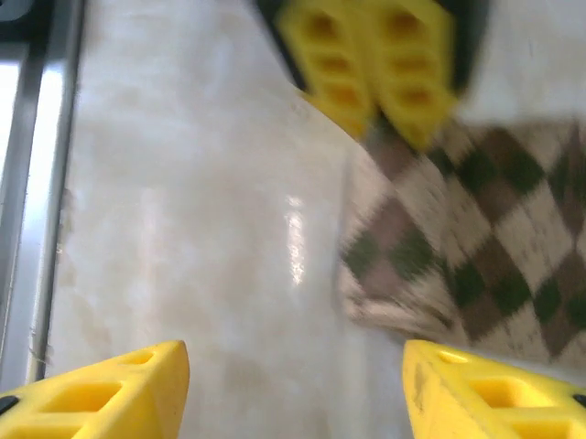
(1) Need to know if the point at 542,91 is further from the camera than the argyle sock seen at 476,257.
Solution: Yep
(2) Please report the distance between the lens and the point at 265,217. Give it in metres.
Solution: 0.133
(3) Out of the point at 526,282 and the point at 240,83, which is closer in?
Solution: point at 526,282
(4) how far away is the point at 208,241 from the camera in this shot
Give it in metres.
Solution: 0.129
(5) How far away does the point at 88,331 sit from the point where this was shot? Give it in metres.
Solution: 0.120
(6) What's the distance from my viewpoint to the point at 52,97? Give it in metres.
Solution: 0.140
